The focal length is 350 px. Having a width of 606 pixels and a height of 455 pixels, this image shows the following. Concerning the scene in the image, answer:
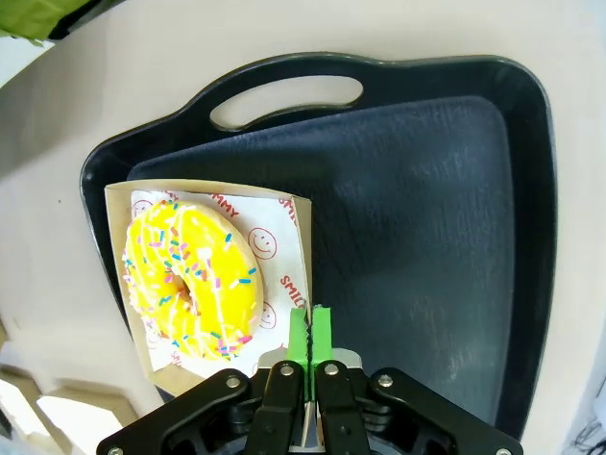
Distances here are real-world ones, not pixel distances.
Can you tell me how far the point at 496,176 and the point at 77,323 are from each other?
1.192 ft

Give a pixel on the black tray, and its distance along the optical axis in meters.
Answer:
[428,188], 0.194 meters

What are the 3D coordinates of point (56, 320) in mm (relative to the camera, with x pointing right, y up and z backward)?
(-249, -92, -279)

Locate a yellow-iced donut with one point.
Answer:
(192, 278)

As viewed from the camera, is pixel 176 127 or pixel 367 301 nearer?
pixel 176 127

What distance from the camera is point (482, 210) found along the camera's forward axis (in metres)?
0.192

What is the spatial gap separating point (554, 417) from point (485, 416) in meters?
0.088

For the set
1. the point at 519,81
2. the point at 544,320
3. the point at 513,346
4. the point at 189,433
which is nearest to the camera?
the point at 189,433

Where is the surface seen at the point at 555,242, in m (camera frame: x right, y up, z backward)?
(0.147, -0.008, -0.165)

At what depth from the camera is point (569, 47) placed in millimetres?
154

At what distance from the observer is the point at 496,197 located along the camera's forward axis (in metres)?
0.189

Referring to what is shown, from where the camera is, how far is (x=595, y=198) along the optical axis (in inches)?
7.03

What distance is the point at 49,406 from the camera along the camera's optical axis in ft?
0.933

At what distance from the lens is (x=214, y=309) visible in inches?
6.09

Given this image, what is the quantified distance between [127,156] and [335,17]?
0.507 feet

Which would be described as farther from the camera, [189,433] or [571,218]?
[571,218]

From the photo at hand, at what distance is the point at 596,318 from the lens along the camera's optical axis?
202 millimetres

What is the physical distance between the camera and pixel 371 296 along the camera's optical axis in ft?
0.712

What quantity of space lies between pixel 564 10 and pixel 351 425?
10.18 inches
